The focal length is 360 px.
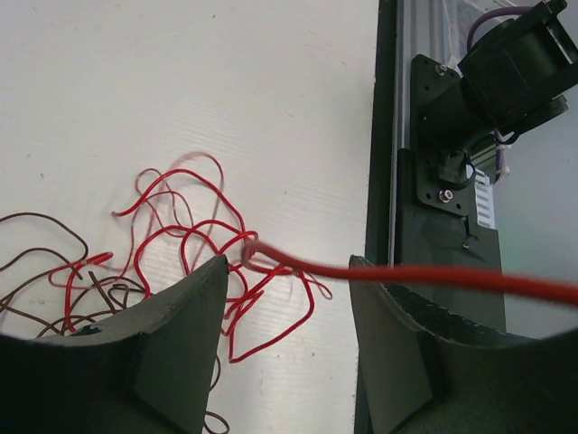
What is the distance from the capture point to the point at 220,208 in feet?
0.930

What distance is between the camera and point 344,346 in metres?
0.291

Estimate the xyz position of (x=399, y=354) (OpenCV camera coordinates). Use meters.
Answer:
(0.025, 0.030, 0.081)

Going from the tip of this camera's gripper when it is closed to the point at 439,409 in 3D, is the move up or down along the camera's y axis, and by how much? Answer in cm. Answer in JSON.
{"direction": "down", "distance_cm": 1.6}

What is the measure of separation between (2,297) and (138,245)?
83 millimetres

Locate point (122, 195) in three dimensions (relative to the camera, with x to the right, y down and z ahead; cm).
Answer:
(-12.3, -2.0, 25.7)

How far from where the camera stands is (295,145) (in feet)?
1.080

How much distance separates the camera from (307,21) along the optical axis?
38.1 cm

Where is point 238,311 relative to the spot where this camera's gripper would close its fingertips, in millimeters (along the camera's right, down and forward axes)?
(-37, 49, 116)

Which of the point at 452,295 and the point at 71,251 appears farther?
the point at 452,295

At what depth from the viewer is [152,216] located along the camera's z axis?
261mm

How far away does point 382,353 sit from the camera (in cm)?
9.5

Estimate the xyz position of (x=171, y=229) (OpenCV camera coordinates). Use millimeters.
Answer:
(-89, 5, 263)

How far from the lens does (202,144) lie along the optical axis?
0.962 feet

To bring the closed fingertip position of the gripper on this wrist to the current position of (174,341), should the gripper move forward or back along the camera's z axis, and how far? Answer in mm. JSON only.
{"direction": "back", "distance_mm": 67}

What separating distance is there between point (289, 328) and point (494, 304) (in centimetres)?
22.6

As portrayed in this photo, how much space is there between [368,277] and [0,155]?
25.8 cm

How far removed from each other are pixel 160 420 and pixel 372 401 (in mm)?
63

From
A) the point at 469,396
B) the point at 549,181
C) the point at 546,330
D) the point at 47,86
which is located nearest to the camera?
the point at 469,396

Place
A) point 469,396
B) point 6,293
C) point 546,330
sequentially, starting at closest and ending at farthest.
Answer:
point 469,396 < point 6,293 < point 546,330

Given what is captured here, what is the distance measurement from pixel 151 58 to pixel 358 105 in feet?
0.677

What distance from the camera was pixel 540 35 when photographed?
0.268m

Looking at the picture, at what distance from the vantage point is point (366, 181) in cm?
35.0

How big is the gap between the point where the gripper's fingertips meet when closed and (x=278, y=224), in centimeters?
15.1

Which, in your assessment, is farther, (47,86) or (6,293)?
(47,86)

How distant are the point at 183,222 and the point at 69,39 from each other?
0.564 ft

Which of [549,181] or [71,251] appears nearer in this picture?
[71,251]
